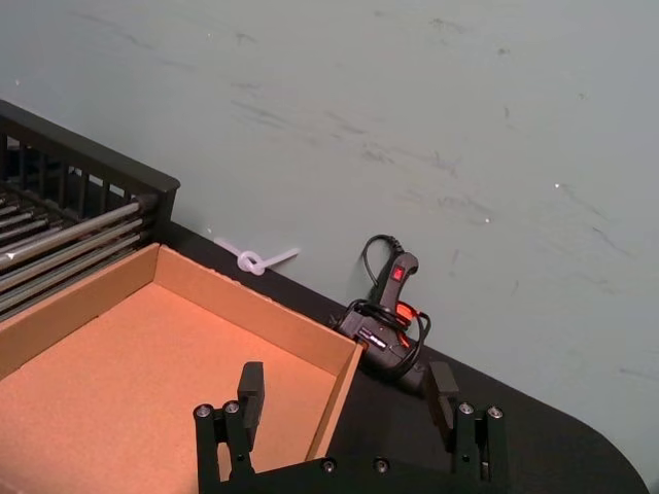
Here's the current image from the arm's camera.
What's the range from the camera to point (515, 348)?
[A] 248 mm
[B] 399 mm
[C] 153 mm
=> B
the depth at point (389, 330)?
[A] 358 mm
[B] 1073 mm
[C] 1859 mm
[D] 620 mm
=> A
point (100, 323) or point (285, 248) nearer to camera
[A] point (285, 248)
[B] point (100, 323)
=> B
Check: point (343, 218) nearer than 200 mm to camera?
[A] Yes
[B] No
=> B
